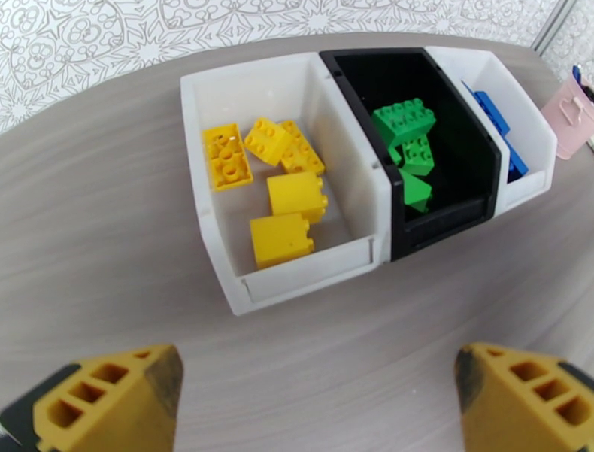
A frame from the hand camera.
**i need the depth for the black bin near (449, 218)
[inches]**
Its depth is about 9.1in.

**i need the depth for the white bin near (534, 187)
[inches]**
Its depth is about 10.3in.

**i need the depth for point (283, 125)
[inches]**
Its depth is about 11.4in.

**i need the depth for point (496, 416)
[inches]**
Its depth is about 2.3in.

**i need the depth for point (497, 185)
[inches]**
Its depth is about 9.2in.

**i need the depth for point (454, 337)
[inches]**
Its depth is about 9.3in.

